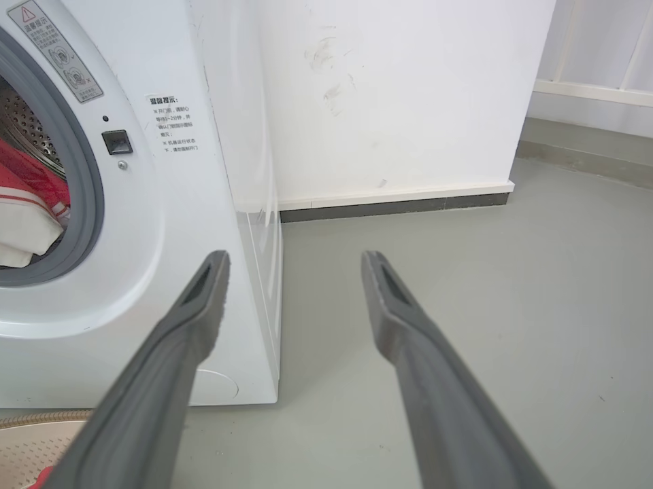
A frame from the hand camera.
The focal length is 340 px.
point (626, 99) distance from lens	123.7 centimeters
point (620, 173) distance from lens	114.1 centimeters
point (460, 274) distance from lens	81.8 centimeters
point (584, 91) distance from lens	124.1 centimeters
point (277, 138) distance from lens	88.3 centimeters
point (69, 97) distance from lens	26.2 centimeters
